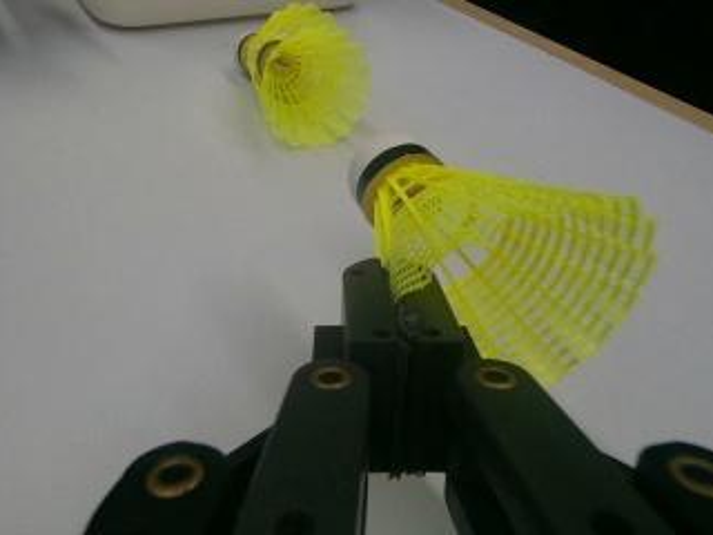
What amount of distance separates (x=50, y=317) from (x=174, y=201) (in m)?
0.078

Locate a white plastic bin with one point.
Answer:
[197,7]

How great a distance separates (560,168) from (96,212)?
0.260m

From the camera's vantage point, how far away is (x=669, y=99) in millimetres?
453

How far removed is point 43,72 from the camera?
29.3 centimetres

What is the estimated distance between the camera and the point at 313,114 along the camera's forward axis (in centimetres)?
28.8

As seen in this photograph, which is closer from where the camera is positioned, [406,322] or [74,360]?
[406,322]

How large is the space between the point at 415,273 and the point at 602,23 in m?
1.641

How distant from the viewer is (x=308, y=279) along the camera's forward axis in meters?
0.206

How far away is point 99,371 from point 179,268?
0.053 m

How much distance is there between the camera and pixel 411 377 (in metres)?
0.080

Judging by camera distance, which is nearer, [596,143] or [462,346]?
[462,346]

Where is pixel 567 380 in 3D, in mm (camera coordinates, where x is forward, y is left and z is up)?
(188, -81, -43)

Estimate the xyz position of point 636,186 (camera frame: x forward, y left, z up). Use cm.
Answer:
(29.8, -17.0, 5.0)

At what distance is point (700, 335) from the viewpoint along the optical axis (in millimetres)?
215

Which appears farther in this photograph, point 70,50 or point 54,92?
point 70,50

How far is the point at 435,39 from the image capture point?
0.425 metres

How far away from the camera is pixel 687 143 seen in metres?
0.348
